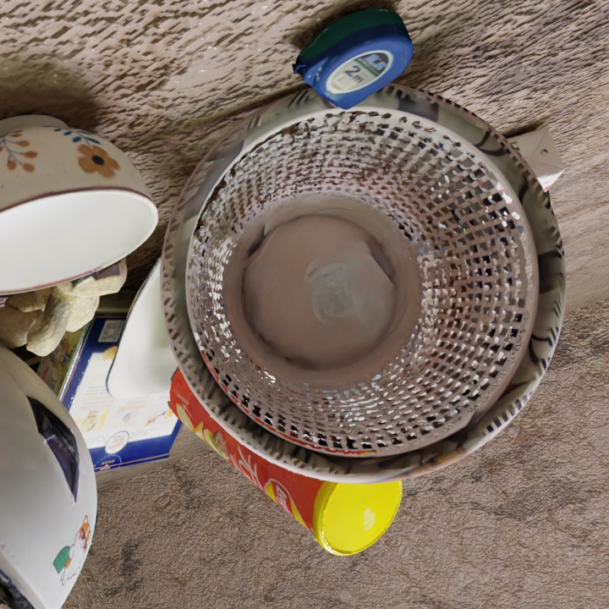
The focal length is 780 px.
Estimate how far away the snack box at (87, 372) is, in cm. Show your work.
Edges: (104, 296), (164, 458)
Real size parallel to the image plane ~ 16.1 cm
Size in the image = sqrt((164 - 104)**2 + (458 - 296)**2) = 173 px
Distance from the camera = focal length * real size / size in the image = 780 * 16.1 / 173 = 72.6 cm
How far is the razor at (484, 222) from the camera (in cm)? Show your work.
Edges: (394, 221), (554, 216)
Real size parallel to the image plane ~ 16.1 cm
Size in the image = sqrt((554 - 394)**2 + (221 - 216)**2) = 160 px
Distance from the camera = focal length * real size / size in the image = 780 * 16.1 / 160 = 78.5 cm
